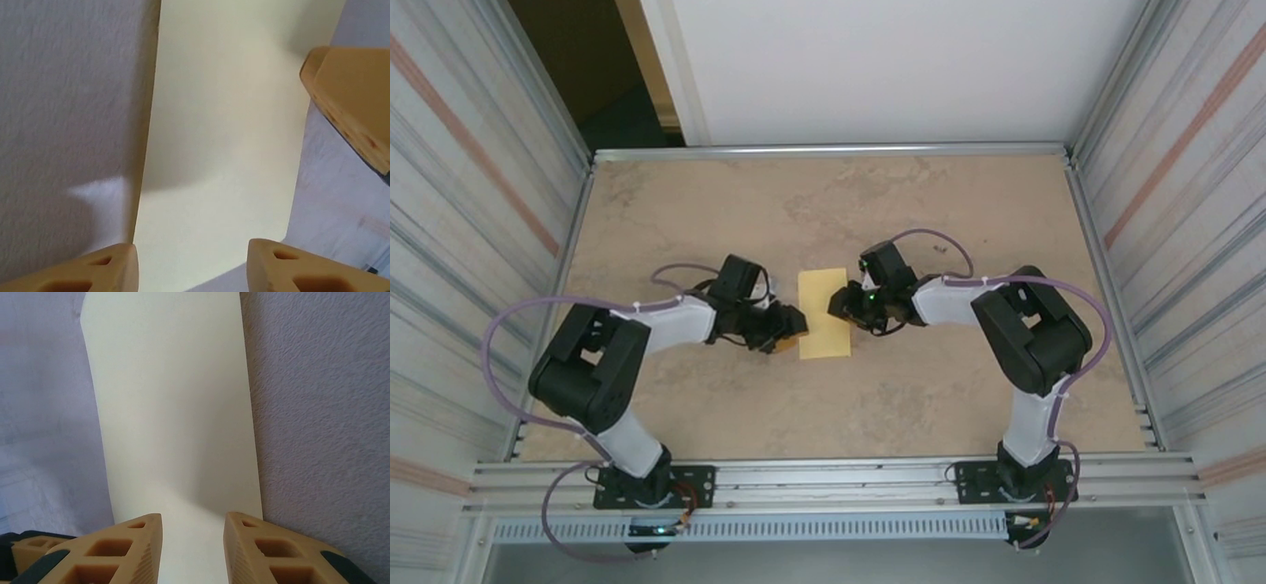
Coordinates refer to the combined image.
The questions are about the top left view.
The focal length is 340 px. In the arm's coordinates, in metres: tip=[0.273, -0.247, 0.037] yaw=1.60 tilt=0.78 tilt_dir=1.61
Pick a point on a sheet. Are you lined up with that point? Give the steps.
Sheet: pixel (233, 100)
Going straight down, the gripper lands at: (143, 218)
Gap right in the picture ≈ 0.041 m
Gap up in the picture ≈ 0.030 m
Picture right, in the arm's axes = (cos(yaw), sin(yaw)) = (cos(1.60), sin(1.60)) = (-0.029, 1.000)
Picture up, in the arm's axes = (-sin(yaw), cos(yaw)) = (-1.000, -0.029)
Move = gap right * picture right + gap up * picture up = 0.041 * (-0.029, 1.000) + 0.030 * (-1.000, -0.029) = (-0.031, 0.040) m
Target = tip + move = (0.273, -0.247) + (-0.031, 0.040) = (0.242, -0.207) m
Distance to move = sqrt((-0.031)^2 + 0.040^2) = 0.051 m
Lined up (within 0.02 m)? 0.051 >= 0.02, so no
